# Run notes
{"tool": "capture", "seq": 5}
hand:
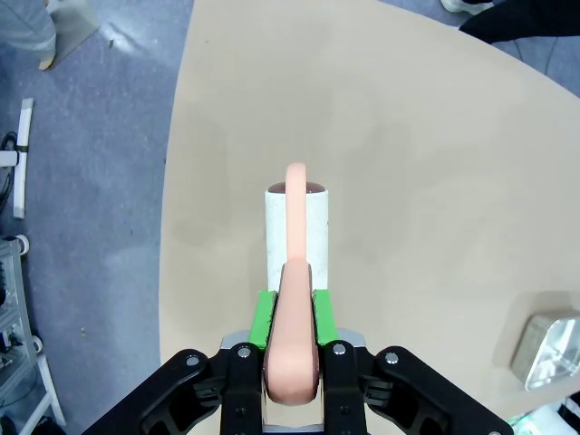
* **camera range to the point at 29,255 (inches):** 41.6
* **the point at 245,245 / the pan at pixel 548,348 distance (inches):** 22.3
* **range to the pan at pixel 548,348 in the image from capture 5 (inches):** 17.1
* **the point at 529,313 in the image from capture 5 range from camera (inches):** 16.0
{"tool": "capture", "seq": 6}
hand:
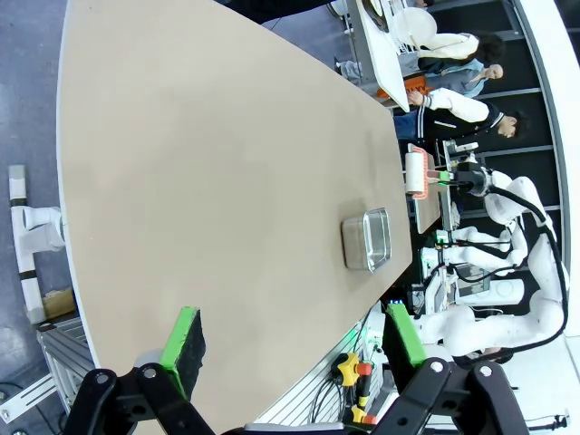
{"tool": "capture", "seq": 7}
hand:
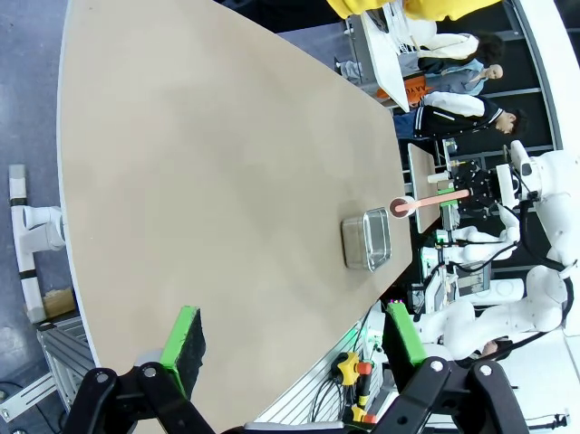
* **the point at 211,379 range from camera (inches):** 13.5
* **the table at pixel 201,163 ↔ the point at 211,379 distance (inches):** 9.9
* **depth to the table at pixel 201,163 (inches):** 14.5
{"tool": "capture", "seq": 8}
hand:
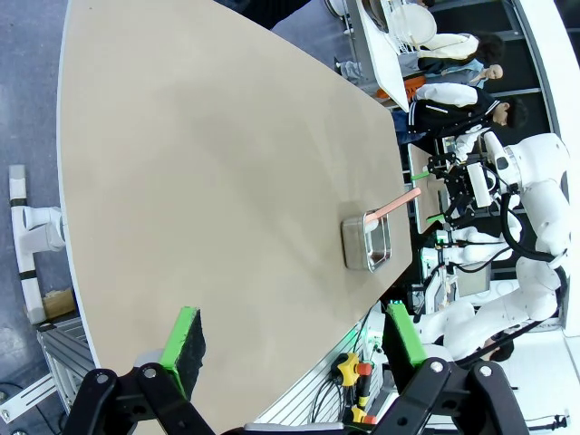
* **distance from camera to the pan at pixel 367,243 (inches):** 25.6
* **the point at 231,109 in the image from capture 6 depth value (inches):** 16.5
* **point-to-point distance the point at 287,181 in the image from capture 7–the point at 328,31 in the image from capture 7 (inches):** 124.7
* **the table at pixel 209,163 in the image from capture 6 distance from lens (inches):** 14.9
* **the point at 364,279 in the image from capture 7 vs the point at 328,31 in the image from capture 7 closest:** point at 364,279 in the image from capture 7
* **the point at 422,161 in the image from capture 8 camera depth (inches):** 89.6
